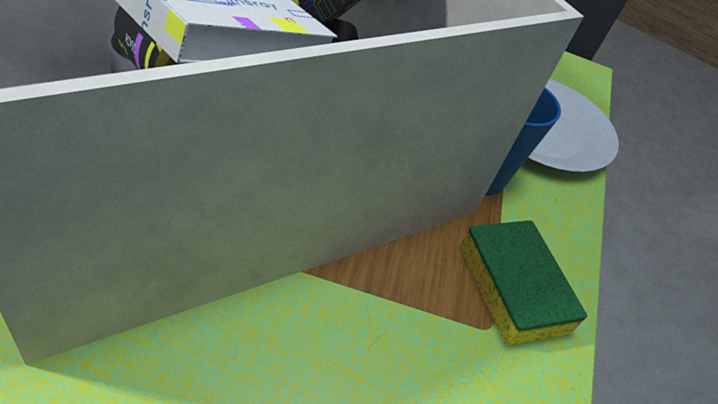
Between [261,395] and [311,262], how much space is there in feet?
0.383

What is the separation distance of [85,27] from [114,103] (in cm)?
33.0

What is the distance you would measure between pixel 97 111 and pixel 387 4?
0.396 m

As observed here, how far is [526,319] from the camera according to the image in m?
0.463

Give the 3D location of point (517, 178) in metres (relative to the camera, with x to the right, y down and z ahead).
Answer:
(0.171, -0.026, 0.623)

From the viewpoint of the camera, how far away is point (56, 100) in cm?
25.6

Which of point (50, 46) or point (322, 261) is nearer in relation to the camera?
point (322, 261)

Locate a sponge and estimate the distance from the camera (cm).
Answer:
(521, 282), 48.7 cm

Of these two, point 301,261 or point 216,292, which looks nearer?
point 216,292

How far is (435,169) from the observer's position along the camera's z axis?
1.543 feet

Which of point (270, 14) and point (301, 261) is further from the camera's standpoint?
point (301, 261)

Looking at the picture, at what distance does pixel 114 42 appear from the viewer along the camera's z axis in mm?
516

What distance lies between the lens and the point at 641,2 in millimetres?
2538

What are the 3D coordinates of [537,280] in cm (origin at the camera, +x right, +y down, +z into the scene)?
(15.2, 6.7, 49.2)

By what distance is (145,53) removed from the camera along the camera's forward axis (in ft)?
1.293

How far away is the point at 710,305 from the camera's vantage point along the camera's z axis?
61.75 inches

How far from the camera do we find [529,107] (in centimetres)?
47.1

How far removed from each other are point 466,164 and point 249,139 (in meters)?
0.220
